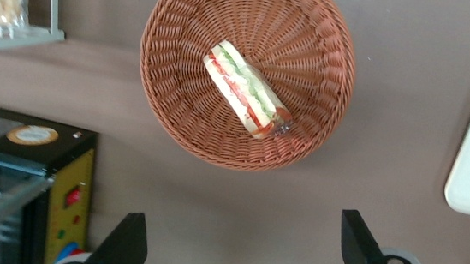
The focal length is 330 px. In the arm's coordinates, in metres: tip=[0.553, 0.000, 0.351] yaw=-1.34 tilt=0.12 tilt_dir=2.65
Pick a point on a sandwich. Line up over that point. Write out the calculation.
Sandwich: pixel (258, 108)
Going straight down, the gripper lands at: (274, 71)
Gap right in the image ≈ -0.014 m
Gap up in the image ≈ -0.026 m
Image right, in the arm's axes = (cos(yaw), sin(yaw)) = (cos(-1.34), sin(-1.34)) = (0.229, -0.973)
Image up, in the arm's axes = (-sin(yaw), cos(yaw)) = (0.973, 0.229)
Move = gap right × image right + gap up × image up = -0.014 × (0.229, -0.973) + (-0.026) × (0.973, 0.229) = (-0.029, 0.008) m
Goal = tip + move = (0.553, 0.000) + (-0.029, 0.008) = (0.524, 0.008) m
Distance to move = √((-0.029)² + 0.008²) = 0.030 m
Lined up to begin with (within 0.02 m)? 0.030 ≥ 0.02, so no
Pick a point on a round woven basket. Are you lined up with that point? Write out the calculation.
Round woven basket: pixel (252, 3)
Going straight down, the gripper lands at: (274, 71)
Gap right in the image ≈ -0.031 m
Gap up in the image ≈ 0.098 m
Image right, in the arm's axes = (cos(yaw), sin(yaw)) = (cos(-1.34), sin(-1.34)) = (0.229, -0.973)
Image up, in the arm's axes = (-sin(yaw), cos(yaw)) = (0.973, 0.229)
Move = gap right × image right + gap up × image up = -0.031 × (0.229, -0.973) + 0.098 × (0.973, 0.229) = (0.088, 0.053) m
Goal = tip + move = (0.553, 0.000) + (0.088, 0.053) = (0.641, 0.053) m
Distance to move = √(0.088² + 0.053²) = 0.103 m
Lined up (within 0.02 m)? 0.103 ≥ 0.02, so no
